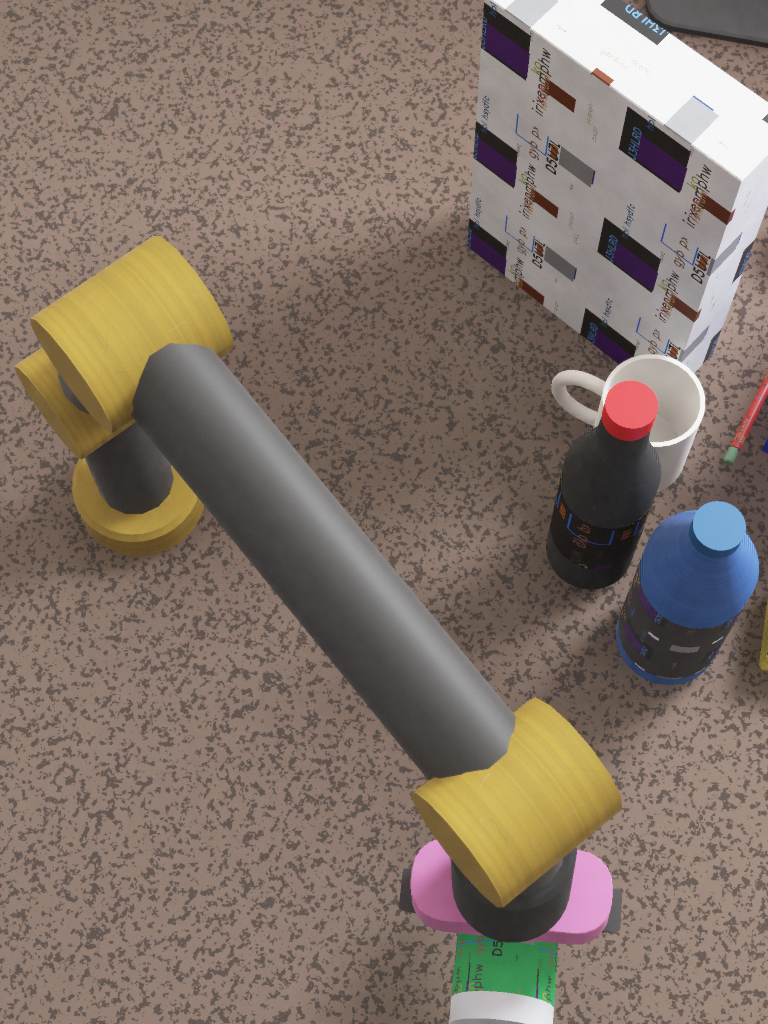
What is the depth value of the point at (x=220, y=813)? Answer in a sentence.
That's 1104 millimeters.
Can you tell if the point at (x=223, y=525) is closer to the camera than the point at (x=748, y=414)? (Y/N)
Y.
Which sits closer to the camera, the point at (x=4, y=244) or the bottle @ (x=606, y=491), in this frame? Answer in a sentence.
It looks like the bottle @ (x=606, y=491) is nearer.
